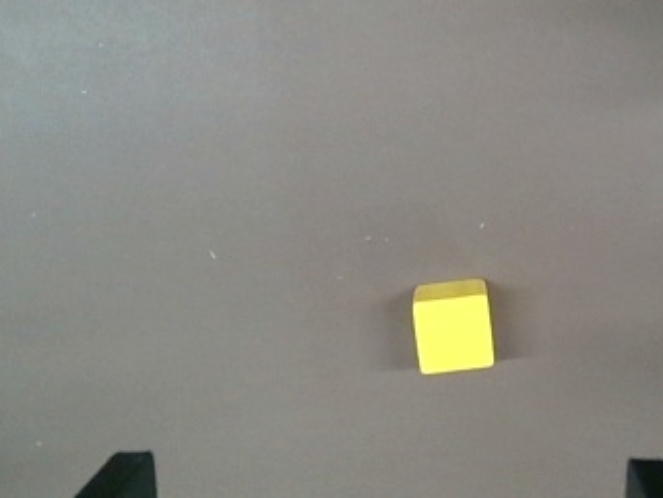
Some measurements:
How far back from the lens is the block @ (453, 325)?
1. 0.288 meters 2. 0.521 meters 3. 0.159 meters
2. 0.521 meters
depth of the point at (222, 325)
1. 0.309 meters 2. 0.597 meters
2. 0.597 meters
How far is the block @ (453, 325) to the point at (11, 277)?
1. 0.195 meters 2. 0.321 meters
2. 0.321 meters
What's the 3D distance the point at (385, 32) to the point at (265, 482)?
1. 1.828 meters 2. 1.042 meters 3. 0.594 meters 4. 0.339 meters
4. 0.339 meters
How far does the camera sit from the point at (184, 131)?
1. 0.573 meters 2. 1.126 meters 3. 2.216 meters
1. 0.573 meters
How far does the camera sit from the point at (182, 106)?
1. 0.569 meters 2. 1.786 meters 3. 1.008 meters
1. 0.569 meters
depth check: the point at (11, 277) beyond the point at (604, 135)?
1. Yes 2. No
1. Yes
